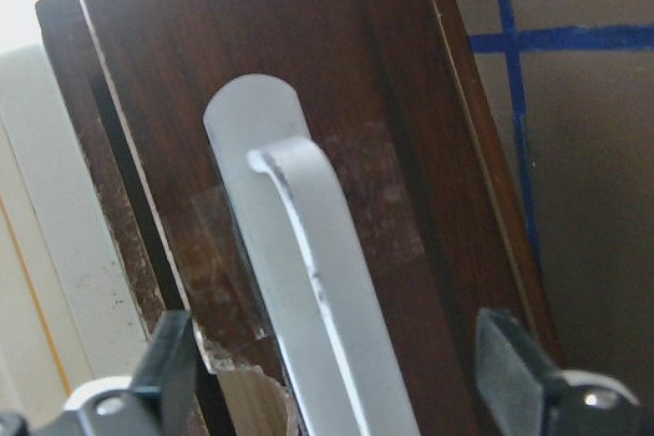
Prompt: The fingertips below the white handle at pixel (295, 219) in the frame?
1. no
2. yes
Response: 2.

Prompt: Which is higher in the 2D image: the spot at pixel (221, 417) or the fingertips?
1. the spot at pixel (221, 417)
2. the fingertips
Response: 2.

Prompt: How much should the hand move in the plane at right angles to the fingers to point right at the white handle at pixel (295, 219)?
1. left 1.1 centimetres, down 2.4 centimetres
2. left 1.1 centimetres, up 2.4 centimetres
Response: 2.

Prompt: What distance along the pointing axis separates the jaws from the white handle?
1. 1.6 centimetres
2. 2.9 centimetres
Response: 1.

